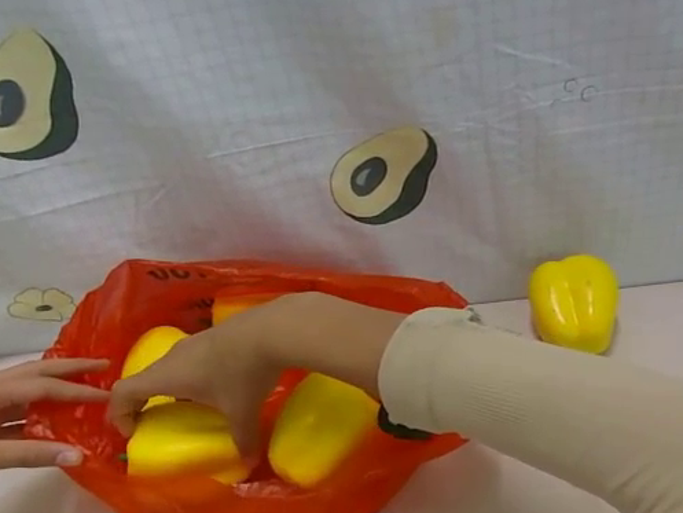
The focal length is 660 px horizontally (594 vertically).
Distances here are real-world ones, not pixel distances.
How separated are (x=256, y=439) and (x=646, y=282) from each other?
0.39 m

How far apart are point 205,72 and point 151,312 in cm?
22.3

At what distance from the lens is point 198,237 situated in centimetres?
58.0

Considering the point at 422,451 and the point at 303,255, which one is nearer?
the point at 422,451

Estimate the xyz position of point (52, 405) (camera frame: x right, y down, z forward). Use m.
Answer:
(-0.196, 0.113, 0.451)

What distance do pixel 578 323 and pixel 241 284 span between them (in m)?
0.28

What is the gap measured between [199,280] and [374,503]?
0.832ft

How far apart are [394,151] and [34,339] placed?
39.2 cm

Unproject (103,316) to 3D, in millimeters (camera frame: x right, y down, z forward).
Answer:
(-179, 51, 503)

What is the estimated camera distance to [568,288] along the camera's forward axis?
0.52 meters

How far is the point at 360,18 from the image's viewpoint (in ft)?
1.47

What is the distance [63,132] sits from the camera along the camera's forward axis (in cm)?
51.3

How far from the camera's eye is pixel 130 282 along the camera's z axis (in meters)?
0.50

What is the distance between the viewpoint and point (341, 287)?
18.60 inches

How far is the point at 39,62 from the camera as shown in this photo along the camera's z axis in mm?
480

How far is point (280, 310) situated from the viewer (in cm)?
39.6

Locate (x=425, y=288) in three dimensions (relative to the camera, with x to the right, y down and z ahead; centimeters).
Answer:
(5.8, 2.5, 45.0)

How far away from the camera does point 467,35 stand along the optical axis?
1.484 feet

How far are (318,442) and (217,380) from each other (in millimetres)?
93
